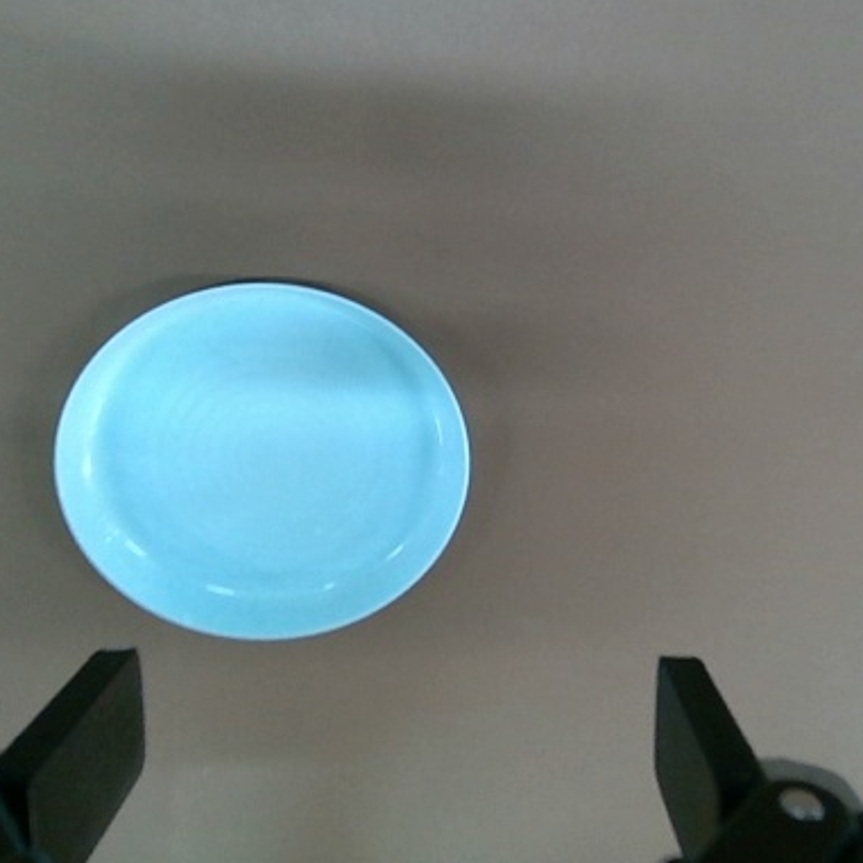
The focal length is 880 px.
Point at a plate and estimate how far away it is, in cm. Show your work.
Position in the image: (261, 458)
Endpoints: (55, 460), (467, 460)
Size in pixels = 467 − 55 = 412 px
Real size ≈ 18.9 cm
Depth = focal length × real size ÷ size in pixels = 880 × 18.9 ÷ 412 = 40.4 cm
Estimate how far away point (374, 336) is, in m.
0.40
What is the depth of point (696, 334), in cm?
43.0
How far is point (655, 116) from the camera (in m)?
0.39
